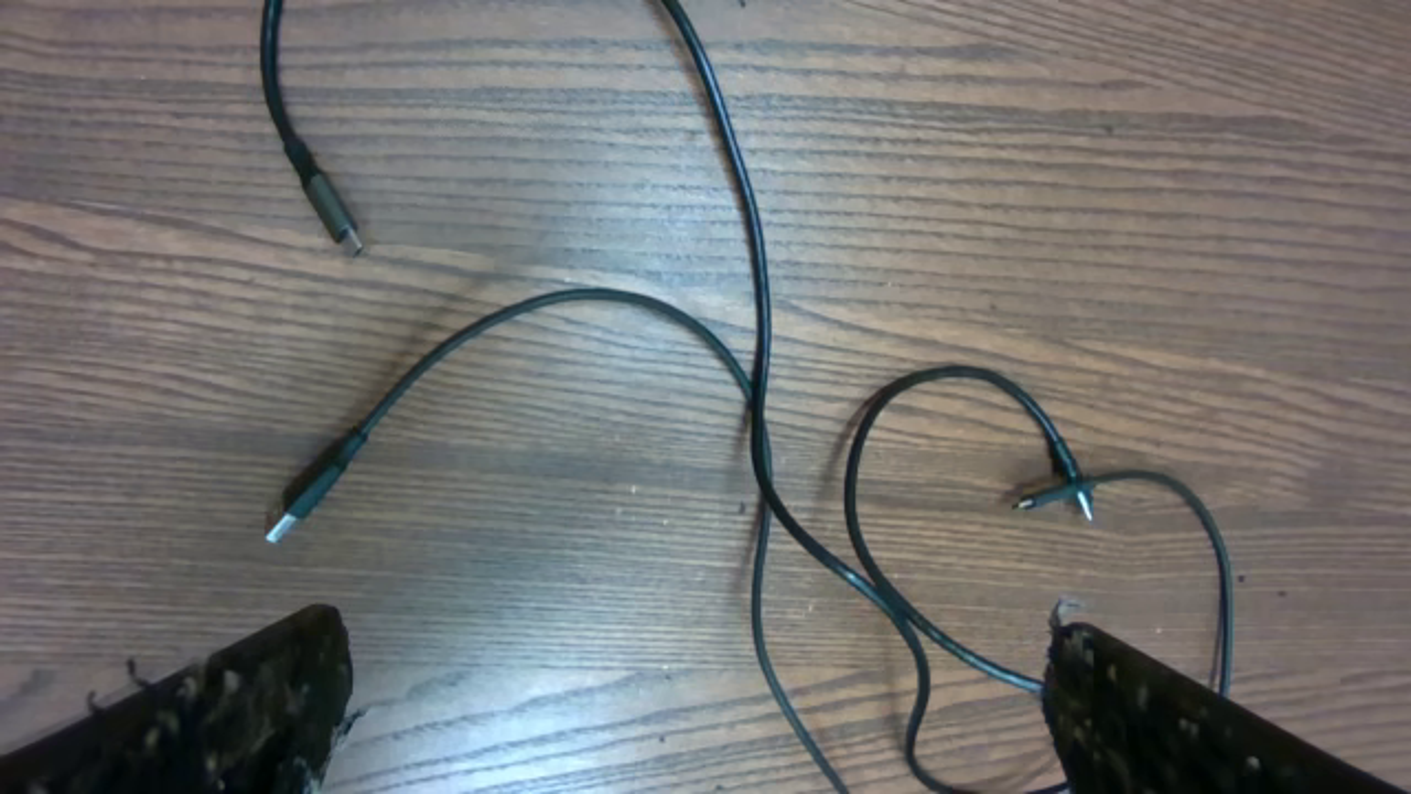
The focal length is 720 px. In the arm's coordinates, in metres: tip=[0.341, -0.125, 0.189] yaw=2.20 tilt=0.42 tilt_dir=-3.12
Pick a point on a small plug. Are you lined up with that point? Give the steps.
Small plug: at (316, 481)
Going straight down, the gripper lands at: (583, 428)
Offset right in the image ≈ -0.096 m
Offset up in the image ≈ -0.016 m
Image right, in the arm's axes = (cos(yaw), sin(yaw)) = (cos(2.20), sin(2.20)) = (-0.589, 0.808)
Image up, in the arm's axes = (-sin(yaw), cos(yaw)) = (-0.808, -0.589)
Move = offset right * image right + offset up * image up = -0.096 * (-0.589, 0.808) + (-0.016) * (-0.808, -0.589) = (0.069, -0.068) m
New position = tip + move = (0.341, -0.125) + (0.069, -0.068) = (0.410, -0.193) m
Length of the move = sqrt(0.069^2 + (-0.068)^2) = 0.097 m
Lined up (within 0.02 m)? 0.097 >= 0.02, so no
